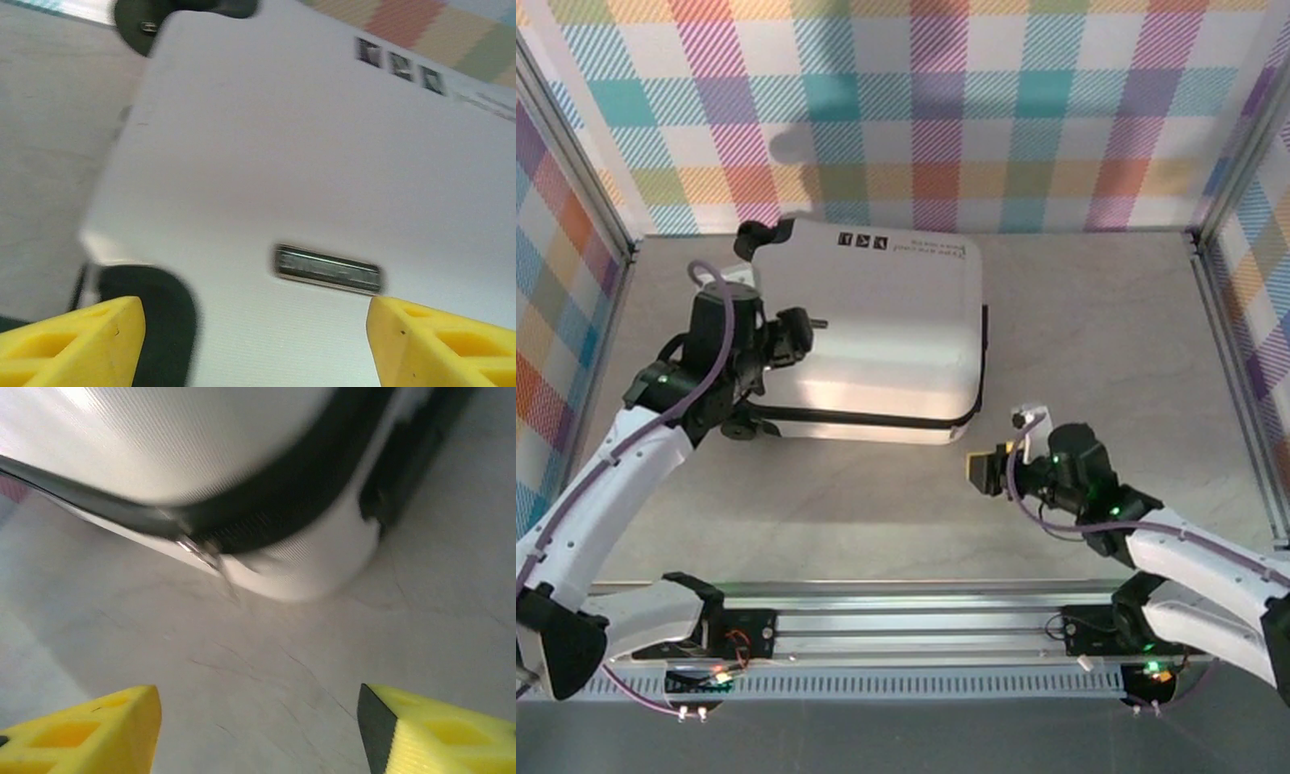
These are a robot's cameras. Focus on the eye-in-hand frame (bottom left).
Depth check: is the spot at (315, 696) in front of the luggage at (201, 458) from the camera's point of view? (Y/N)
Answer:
N.
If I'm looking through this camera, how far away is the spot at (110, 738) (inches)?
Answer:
2.5in.
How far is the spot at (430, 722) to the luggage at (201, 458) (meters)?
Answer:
0.087m.
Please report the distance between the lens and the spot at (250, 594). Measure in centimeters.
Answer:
22.9cm.
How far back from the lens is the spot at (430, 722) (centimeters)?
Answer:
6.9cm.
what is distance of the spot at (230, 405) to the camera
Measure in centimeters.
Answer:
7.9cm.
